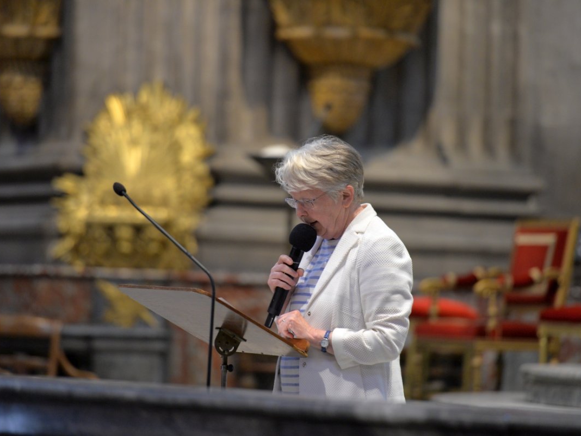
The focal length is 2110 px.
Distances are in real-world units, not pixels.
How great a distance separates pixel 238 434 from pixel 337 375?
1174mm

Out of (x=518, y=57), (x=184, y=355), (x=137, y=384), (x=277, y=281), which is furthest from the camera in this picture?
(x=518, y=57)

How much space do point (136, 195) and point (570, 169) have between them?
11.7ft

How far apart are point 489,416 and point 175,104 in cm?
1082

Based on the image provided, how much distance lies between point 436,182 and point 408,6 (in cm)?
145

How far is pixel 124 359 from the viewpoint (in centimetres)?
1334

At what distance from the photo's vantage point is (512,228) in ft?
50.9

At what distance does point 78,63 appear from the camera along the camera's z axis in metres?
14.8

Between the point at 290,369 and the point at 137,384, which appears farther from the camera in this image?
the point at 290,369

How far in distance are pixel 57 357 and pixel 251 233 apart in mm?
2643

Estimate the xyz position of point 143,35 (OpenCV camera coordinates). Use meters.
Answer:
(-1.02, -1.27, 14.74)

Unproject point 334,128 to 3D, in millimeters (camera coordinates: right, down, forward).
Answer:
(311, -638, 15031)

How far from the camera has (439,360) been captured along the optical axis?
14694 millimetres

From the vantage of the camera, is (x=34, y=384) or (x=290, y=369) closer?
(x=34, y=384)

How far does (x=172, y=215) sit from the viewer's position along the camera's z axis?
1418 centimetres

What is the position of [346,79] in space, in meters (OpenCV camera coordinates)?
(0.39, -0.96, 14.70)

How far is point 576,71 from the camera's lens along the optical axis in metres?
16.2

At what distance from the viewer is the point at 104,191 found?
561 inches

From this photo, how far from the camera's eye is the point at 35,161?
14869mm

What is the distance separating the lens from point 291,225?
1435 cm

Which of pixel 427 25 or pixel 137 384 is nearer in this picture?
pixel 137 384

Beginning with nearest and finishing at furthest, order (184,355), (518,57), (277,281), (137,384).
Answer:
(137,384)
(277,281)
(184,355)
(518,57)

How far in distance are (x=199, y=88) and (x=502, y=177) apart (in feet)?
7.77
